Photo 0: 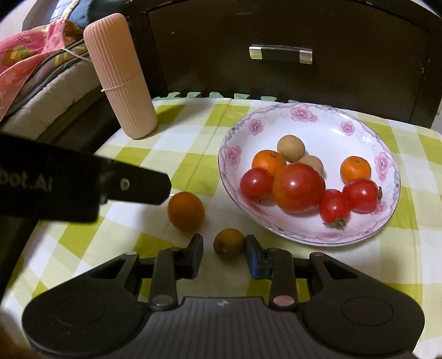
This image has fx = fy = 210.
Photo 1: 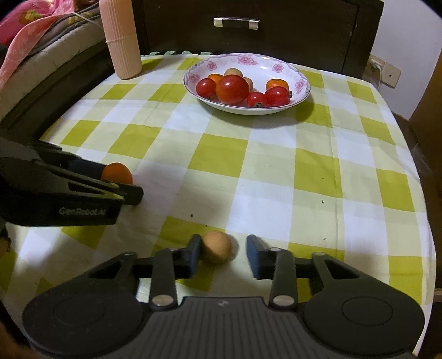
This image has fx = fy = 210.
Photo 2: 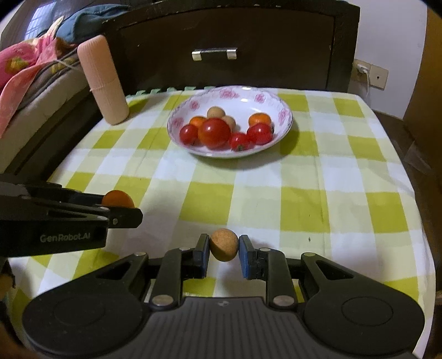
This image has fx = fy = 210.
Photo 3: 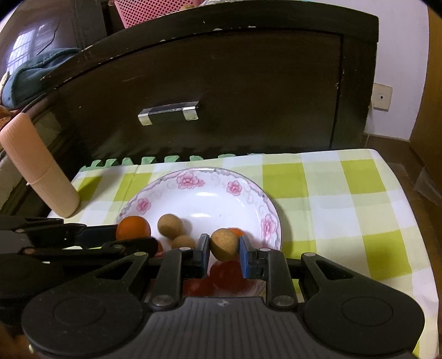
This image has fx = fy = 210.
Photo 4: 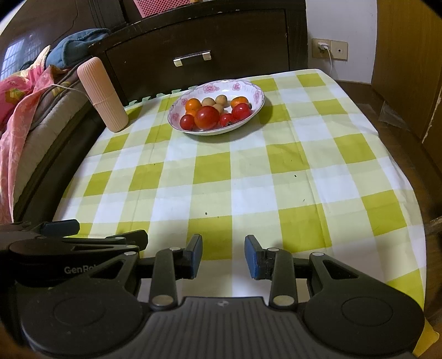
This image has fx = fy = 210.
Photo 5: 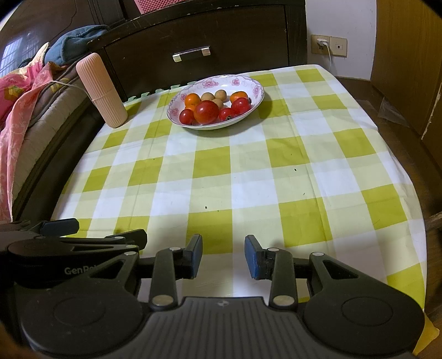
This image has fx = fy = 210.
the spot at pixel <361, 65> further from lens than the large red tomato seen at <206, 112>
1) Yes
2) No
1
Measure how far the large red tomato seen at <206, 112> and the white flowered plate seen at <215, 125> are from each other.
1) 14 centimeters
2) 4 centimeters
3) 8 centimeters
2
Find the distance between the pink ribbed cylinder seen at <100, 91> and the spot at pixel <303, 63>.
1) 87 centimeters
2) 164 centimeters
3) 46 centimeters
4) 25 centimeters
3
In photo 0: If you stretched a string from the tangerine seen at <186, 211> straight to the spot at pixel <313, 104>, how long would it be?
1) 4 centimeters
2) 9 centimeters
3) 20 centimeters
3
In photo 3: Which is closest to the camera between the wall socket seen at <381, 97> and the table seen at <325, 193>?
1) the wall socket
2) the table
2
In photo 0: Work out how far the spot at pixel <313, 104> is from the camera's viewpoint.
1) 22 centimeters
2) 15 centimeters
1
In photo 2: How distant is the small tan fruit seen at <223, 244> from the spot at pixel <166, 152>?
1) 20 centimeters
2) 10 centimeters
1
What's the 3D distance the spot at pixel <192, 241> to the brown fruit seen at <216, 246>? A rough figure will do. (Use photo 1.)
2 centimeters.
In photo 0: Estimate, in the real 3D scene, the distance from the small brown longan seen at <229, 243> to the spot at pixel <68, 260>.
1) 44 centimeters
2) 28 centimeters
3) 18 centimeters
3
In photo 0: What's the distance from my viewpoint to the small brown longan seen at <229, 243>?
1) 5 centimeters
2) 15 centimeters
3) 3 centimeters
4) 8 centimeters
2
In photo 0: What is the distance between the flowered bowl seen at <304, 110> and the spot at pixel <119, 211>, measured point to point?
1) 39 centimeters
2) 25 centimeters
2
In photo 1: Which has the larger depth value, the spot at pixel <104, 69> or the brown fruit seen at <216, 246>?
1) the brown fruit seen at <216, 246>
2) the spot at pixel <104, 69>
2
